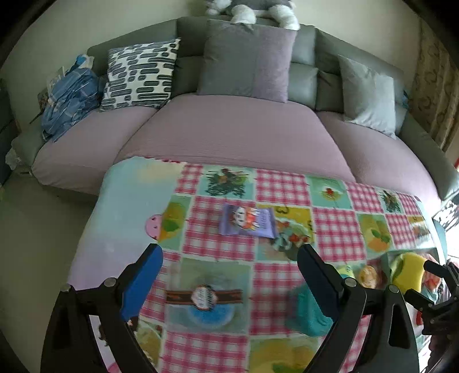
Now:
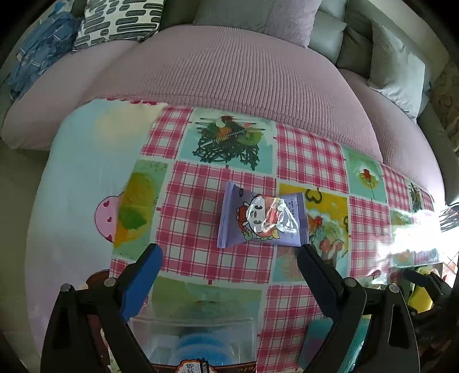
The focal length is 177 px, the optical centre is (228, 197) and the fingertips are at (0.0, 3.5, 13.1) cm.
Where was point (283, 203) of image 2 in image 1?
[257, 211]
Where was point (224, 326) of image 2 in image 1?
[226, 289]
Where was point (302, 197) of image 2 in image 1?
[272, 209]
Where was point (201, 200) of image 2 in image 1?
[211, 215]
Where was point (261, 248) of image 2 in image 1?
[247, 239]
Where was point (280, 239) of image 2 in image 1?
[256, 231]
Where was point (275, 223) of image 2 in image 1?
[253, 222]
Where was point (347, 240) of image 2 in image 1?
[313, 235]
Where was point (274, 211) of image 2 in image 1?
[251, 215]
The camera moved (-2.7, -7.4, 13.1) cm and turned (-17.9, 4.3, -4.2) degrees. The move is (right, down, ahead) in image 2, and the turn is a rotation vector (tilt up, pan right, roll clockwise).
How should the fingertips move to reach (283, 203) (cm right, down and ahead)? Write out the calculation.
Same point in image 1: (257, 211)
Lens distortion: small
Without the rotation = (257, 211) rotated by (17.9, -4.3, 4.2) degrees = (245, 157)
Shift in y = 157 − 203 = -46 px
Pixels from centre = 157 − 197 = -40 px
Depth = (focal length × move down − pixels from centre × move ahead) ÷ shift = (177 × (-7.4) − (-40) × 13.1) ÷ (-46) = (-1309.8 − (-524)) ÷ (-46) = -785.8 ÷ (-46) = 17.1 cm
Right of the camera ≈ 5.5 cm
Down from the camera ≈ 0.6 cm
From the fingertips = (right, down, depth) − fingertips = (5.5, 0.6, 17.1) − (0.0, 3.5, 13.1) = (5.5, -2.9, 4.0) cm
Between the fingers? no
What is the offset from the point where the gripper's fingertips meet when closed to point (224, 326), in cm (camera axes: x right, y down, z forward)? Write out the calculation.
Same point in image 1: (226, 289)
Lens distortion: too large to triangulate
Depth ≈ 14.7 cm
Right of the camera ≈ -0.4 cm
Down from the camera ≈ 13.3 cm
From the fingertips = (right, down, depth) − fingertips = (-0.4, 13.3, 14.7) − (0.0, 3.5, 13.1) = (-0.4, 9.8, 1.6) cm
Between the fingers? no
